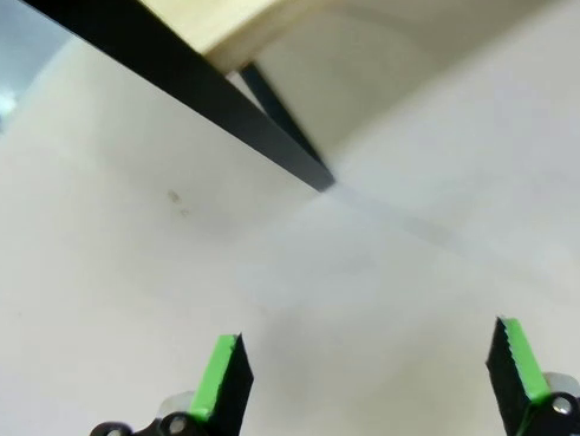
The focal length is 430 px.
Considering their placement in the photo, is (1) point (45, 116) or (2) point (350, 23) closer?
(2) point (350, 23)

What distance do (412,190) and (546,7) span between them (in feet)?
0.518

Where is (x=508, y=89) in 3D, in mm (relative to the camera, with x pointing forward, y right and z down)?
(225, 129, -78)

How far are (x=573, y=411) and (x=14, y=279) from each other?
37.2cm

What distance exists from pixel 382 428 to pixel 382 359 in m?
0.043

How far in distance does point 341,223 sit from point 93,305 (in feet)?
0.601

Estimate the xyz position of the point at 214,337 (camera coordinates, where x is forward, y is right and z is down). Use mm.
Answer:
(255, -47, 73)

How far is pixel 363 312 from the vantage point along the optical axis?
9.26 inches

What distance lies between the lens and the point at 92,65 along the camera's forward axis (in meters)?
0.302

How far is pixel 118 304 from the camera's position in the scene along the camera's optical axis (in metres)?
0.274

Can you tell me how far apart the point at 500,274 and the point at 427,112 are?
0.103 meters

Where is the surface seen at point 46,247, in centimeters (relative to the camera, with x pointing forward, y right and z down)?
(29.6, -18.9, 2.2)

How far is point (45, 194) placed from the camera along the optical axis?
0.986 ft

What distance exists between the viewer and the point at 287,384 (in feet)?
0.793

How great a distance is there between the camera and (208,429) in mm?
98

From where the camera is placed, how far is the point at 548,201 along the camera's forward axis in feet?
0.701

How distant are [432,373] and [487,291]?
56mm

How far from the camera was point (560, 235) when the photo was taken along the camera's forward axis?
21.0 cm

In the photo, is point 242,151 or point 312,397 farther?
point 242,151

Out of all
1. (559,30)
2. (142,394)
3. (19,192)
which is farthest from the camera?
(19,192)

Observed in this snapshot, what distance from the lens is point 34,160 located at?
1.009 ft

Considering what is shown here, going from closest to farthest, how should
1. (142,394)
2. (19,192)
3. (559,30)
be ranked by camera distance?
1. (559,30)
2. (142,394)
3. (19,192)

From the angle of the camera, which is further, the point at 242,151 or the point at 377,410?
the point at 242,151
